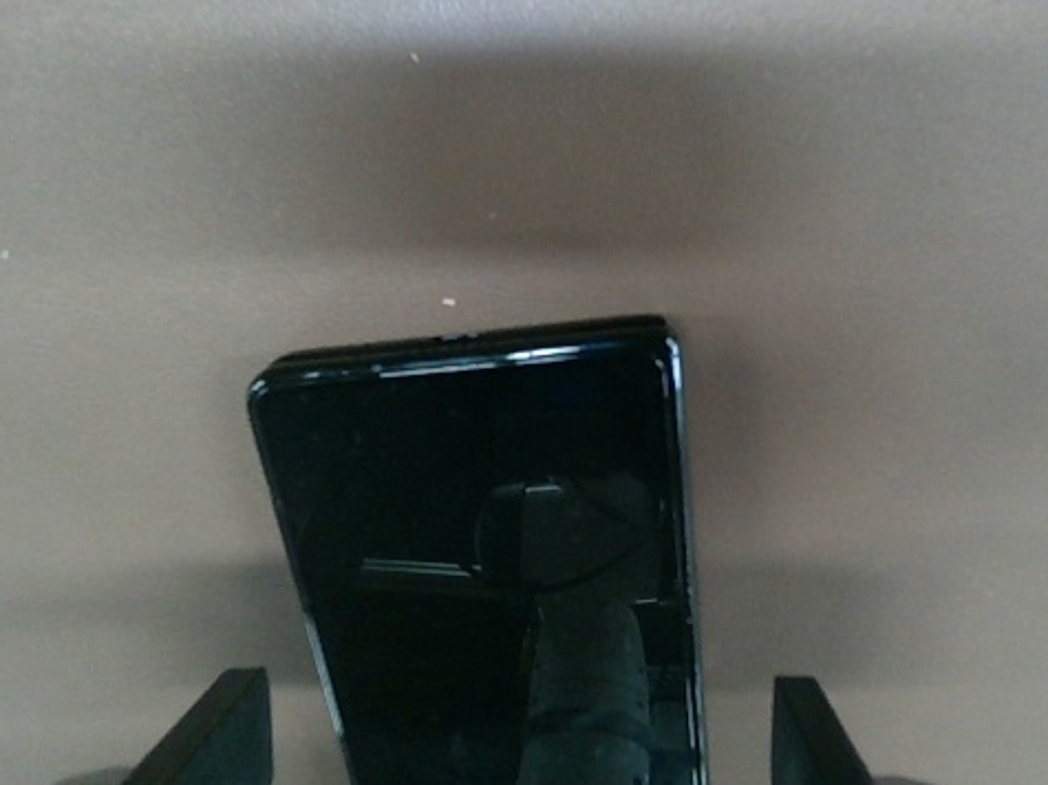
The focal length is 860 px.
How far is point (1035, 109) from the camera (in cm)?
13.1
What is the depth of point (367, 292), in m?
0.141
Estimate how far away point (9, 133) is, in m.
0.131
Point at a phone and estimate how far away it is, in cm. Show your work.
Location: (479, 490)
Edge pixels: (308, 635), (694, 610)
Size in the image = √((694 − 308)² + (635 − 610)²) = 387 px
Real size ≈ 7.0 cm
Distance = focal length × real size / size in the image = 860 × 7.0 / 387 = 15.6 cm
